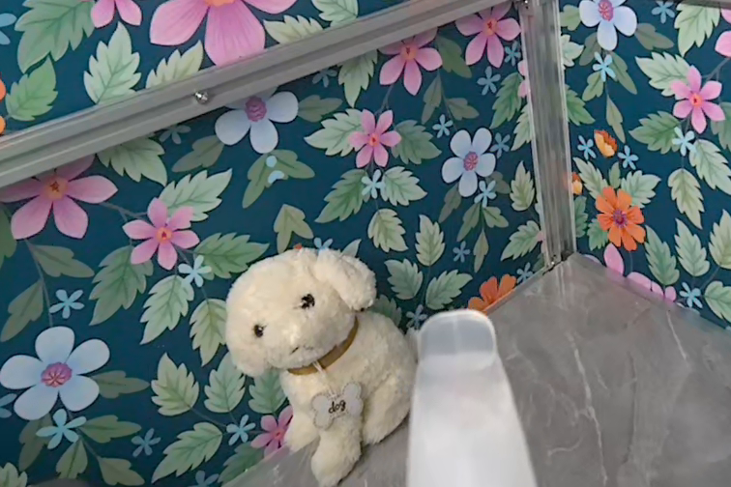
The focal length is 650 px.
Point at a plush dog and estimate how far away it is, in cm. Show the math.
Position in the image: (300, 321)
Edge pixels: (267, 259), (380, 440)
Span in pixels = √((380 − 267)² + (440 − 259)²) = 213 px
Real span ≈ 22.4 cm
Distance = focal length × real span / span in pixels = 650 × 22.4 / 213 = 68.4 cm
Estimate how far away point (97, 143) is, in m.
0.551
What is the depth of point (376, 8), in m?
0.708
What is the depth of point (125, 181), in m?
0.607
